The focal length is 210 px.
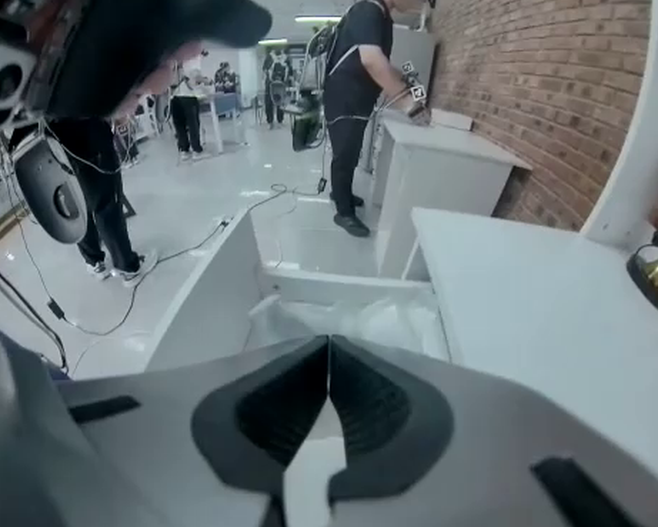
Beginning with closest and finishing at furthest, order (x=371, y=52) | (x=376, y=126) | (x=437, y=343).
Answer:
(x=437, y=343) → (x=371, y=52) → (x=376, y=126)

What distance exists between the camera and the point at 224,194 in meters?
1.89

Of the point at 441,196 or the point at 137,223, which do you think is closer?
the point at 441,196

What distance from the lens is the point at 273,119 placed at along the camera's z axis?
3.81 metres

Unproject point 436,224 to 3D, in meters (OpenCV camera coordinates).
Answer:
(0.141, -0.048, 0.264)

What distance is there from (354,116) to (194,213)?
151.4 centimetres

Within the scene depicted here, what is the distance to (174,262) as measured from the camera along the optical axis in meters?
1.30

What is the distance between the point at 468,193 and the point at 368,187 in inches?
54.24

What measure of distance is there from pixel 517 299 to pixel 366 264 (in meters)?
1.17

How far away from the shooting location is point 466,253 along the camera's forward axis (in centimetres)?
22.7

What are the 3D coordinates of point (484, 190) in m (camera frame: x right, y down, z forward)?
(0.667, -0.294, 0.767)

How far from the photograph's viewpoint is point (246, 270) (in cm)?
32.4

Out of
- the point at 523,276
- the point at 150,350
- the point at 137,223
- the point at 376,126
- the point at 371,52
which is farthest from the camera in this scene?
the point at 376,126

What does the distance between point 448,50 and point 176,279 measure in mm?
2731

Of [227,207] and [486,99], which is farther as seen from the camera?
[227,207]

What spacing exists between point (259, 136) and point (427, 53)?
3.04 meters

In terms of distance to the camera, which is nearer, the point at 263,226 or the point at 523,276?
the point at 523,276

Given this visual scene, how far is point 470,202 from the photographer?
0.81 m

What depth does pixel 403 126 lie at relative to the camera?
2.984ft

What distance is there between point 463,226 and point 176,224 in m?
1.94

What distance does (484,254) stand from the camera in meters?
0.23

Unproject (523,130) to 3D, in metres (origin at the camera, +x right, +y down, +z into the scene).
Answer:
(0.875, -0.561, 0.649)

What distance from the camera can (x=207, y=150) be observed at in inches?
106.71
